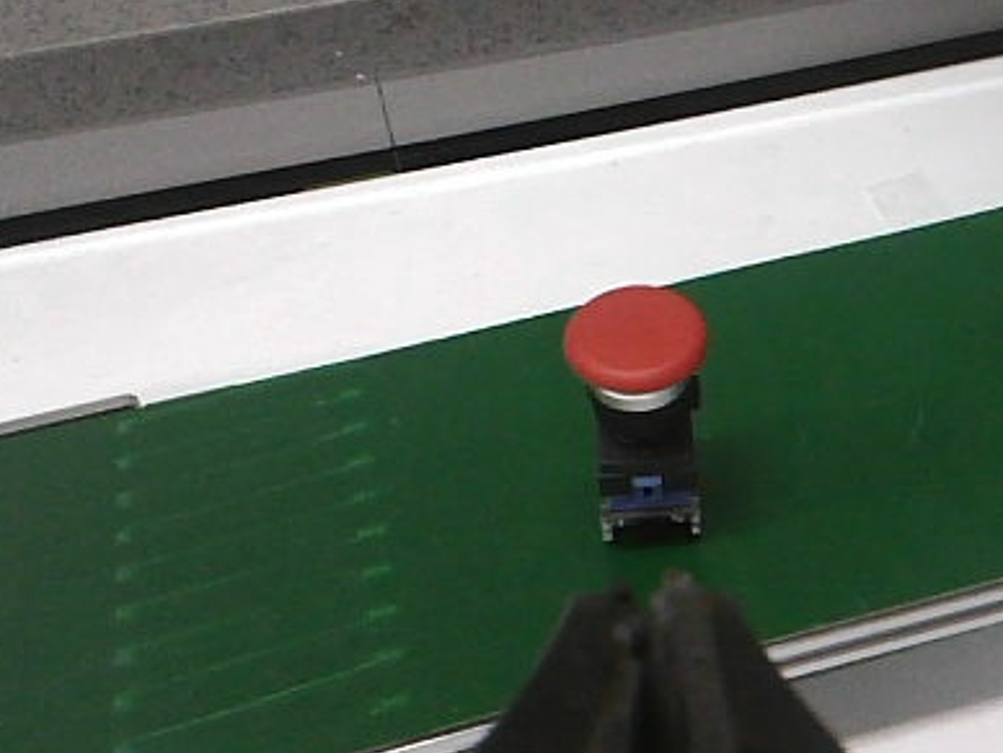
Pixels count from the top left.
What width must the gripper clear to close on the round red button at (634, 340)?

0.037 m

